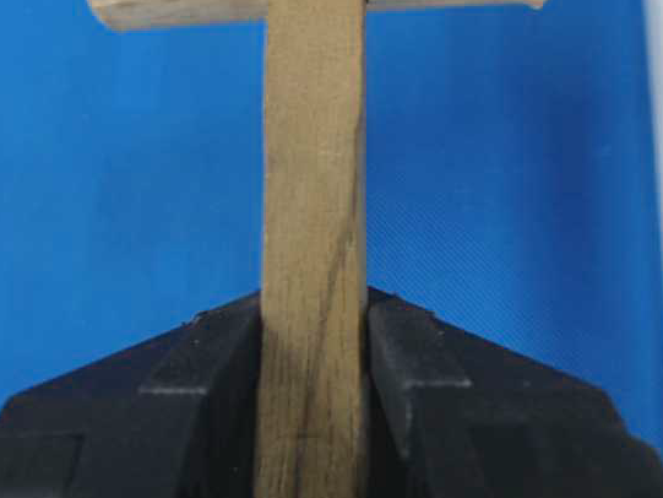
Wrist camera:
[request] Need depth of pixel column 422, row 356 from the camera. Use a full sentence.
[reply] Measured from the camera, pixel column 422, row 356 is 103 millimetres away.
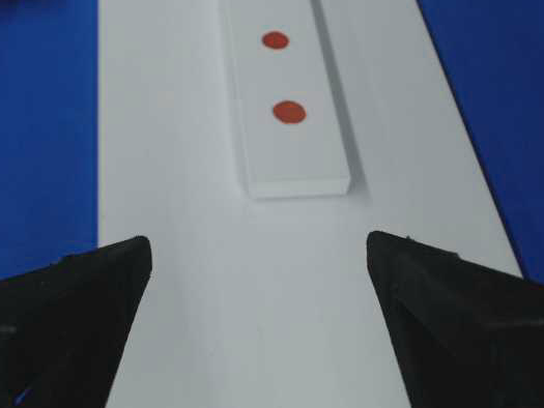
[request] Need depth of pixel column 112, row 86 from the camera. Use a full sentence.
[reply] Measured from the camera, pixel column 112, row 86 is 430 millimetres away.
